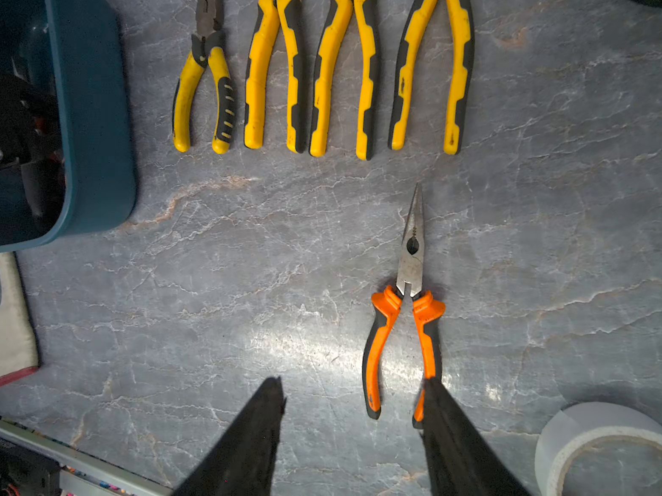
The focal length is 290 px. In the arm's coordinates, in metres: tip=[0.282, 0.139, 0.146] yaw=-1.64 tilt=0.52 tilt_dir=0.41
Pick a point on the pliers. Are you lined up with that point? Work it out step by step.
Pliers: at (387, 301)
Where the gripper would land: (389, 308)
Offset right in the image ~ -0.002 m
Offset up in the image ~ 0.003 m
Image right, in the arm's axes = (cos(yaw), sin(yaw)) = (cos(-1.64), sin(-1.64)) = (-0.069, -0.998)
Image up, in the arm's axes = (-sin(yaw), cos(yaw)) = (0.998, -0.069)
Move = offset right * image right + offset up * image up = -0.002 * (-0.069, -0.998) + 0.003 * (0.998, -0.069) = (0.003, 0.002) m
Goal = tip + move = (0.282, 0.139) + (0.003, 0.002) = (0.285, 0.141) m
Distance to move = sqrt(0.003**2 + 0.002**2) = 0.004 m
Lined up (within 0.02 m)? 0.004 < 0.02, so yes
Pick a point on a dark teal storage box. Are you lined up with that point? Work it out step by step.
Dark teal storage box: at (80, 22)
Where the gripper would land: (389, 308)
Offset right in the image ~ -0.259 m
Offset up in the image ~ 0.214 m
Image right, in the arm's axes = (cos(yaw), sin(yaw)) = (cos(-1.64), sin(-1.64)) = (-0.069, -0.998)
Image up, in the arm's axes = (-sin(yaw), cos(yaw)) = (0.998, -0.069)
Move = offset right * image right + offset up * image up = -0.259 * (-0.069, -0.998) + 0.214 * (0.998, -0.069) = (0.231, 0.244) m
Goal = tip + move = (0.282, 0.139) + (0.231, 0.244) = (0.513, 0.383) m
Distance to move = sqrt(0.231**2 + 0.244**2) = 0.336 m
Lined up (within 0.02 m)? 0.336 >= 0.02, so no
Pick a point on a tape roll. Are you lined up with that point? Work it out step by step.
Tape roll: at (588, 424)
Where the gripper would land: (389, 308)
Offset right in the image ~ 0.123 m
Offset up in the image ~ -0.061 m
Image right, in the arm's axes = (cos(yaw), sin(yaw)) = (cos(-1.64), sin(-1.64)) = (-0.069, -0.998)
Image up, in the arm's axes = (-sin(yaw), cos(yaw)) = (0.998, -0.069)
Move = offset right * image right + offset up * image up = 0.123 * (-0.069, -0.998) + (-0.061) * (0.998, -0.069) = (-0.069, -0.119) m
Goal = tip + move = (0.282, 0.139) + (-0.069, -0.119) = (0.213, 0.020) m
Distance to move = sqrt((-0.069)**2 + (-0.119)**2) = 0.138 m
Lined up (within 0.02 m)? 0.138 >= 0.02, so no
